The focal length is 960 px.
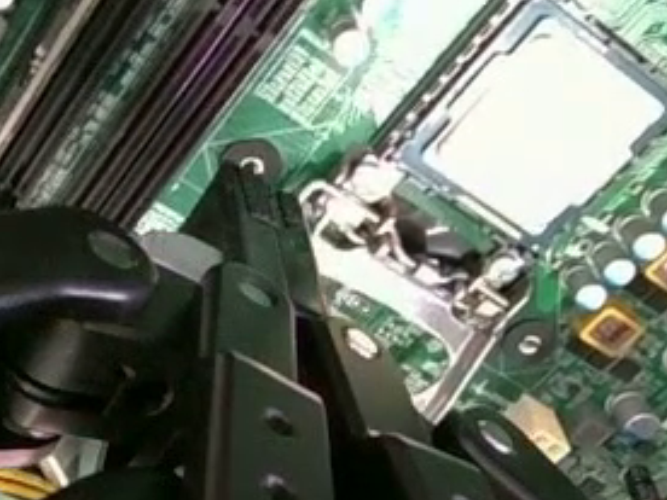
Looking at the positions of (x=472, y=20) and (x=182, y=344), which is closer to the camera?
(x=182, y=344)

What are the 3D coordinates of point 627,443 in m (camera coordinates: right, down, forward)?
(0.068, 0.046, 0.236)

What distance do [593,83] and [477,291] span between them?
47 mm

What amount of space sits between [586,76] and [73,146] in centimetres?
9.3

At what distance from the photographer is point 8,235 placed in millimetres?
101

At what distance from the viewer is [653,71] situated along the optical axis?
18.3 cm

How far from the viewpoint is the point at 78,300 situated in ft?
0.332

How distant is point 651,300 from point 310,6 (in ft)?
0.320

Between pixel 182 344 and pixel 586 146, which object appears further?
pixel 586 146

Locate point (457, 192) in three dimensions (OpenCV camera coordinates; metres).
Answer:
(0.023, -0.011, 0.189)

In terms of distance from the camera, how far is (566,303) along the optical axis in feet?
0.694

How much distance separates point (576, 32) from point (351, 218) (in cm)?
5.2

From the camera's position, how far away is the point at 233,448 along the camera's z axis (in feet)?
0.275

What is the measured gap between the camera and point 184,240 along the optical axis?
132mm

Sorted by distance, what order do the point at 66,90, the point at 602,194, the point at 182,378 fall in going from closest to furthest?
the point at 182,378 → the point at 66,90 → the point at 602,194

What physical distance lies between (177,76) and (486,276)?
76 mm

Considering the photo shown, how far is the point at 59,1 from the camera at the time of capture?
0.157 m

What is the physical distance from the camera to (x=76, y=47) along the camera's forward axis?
0.162 metres

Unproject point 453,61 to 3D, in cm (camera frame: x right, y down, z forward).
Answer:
(2.1, -3.4, 17.8)

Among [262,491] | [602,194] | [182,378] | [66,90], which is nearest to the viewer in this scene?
[262,491]

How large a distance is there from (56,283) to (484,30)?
10.3 cm

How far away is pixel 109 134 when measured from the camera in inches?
6.88
